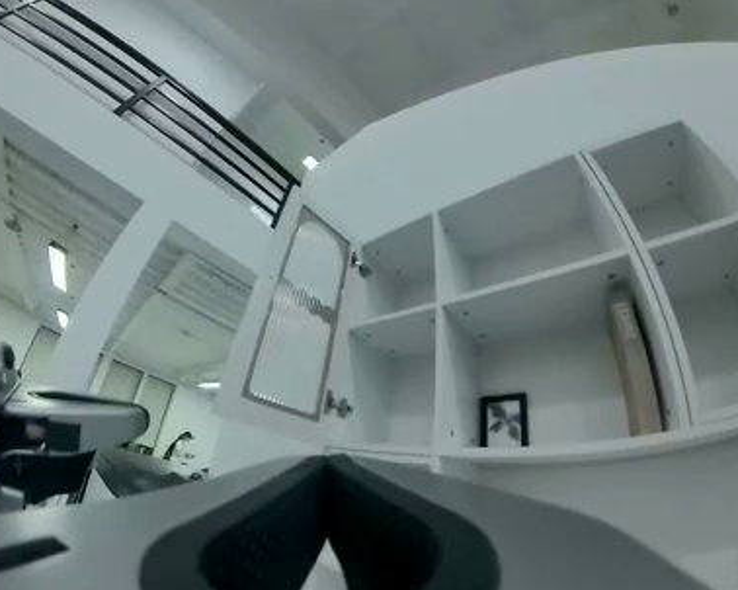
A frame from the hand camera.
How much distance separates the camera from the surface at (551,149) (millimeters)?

1006 millimeters

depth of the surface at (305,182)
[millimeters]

2688 millimeters

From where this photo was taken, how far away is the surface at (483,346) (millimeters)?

802 millimeters

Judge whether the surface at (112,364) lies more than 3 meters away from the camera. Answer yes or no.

Yes

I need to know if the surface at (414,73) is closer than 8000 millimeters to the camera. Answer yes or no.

Yes

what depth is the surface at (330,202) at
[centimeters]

201.3 centimeters

